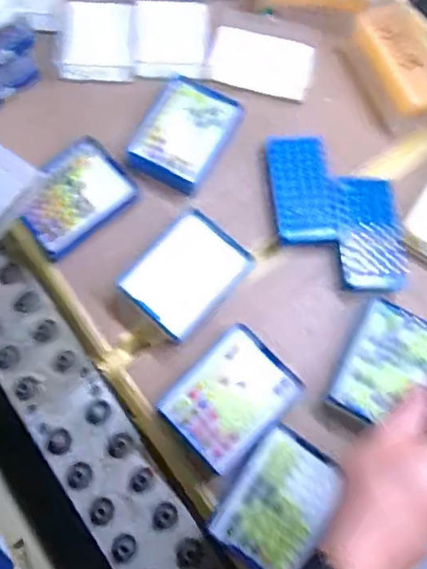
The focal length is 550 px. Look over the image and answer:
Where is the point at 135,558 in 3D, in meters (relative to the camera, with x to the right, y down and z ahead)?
(-0.066, 0.229, 0.479)

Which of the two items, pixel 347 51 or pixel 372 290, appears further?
pixel 347 51

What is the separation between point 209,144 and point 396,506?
14.14 inches

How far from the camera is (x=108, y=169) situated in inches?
20.80

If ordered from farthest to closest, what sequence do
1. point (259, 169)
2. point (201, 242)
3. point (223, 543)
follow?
1. point (259, 169)
2. point (201, 242)
3. point (223, 543)

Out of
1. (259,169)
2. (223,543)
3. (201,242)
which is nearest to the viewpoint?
(223,543)

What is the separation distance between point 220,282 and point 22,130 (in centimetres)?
28.2

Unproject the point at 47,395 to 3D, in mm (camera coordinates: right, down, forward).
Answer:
(-153, 101, 508)

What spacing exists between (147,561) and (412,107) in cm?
49.5

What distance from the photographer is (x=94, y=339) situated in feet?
1.674

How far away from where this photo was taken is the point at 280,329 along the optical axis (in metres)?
0.523

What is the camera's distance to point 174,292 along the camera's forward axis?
0.503 meters

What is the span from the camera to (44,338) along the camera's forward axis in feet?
1.722

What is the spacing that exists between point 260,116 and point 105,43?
206 millimetres

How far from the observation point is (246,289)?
0.528 metres

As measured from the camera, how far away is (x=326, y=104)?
588 mm

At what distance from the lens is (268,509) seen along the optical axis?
0.459 meters

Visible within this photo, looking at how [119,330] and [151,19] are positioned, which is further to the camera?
[151,19]

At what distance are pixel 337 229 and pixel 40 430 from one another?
332mm

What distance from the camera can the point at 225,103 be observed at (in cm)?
55.6

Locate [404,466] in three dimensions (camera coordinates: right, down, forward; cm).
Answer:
(11.3, 10.8, 34.3)

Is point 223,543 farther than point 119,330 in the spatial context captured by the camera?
No

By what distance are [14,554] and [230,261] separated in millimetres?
340
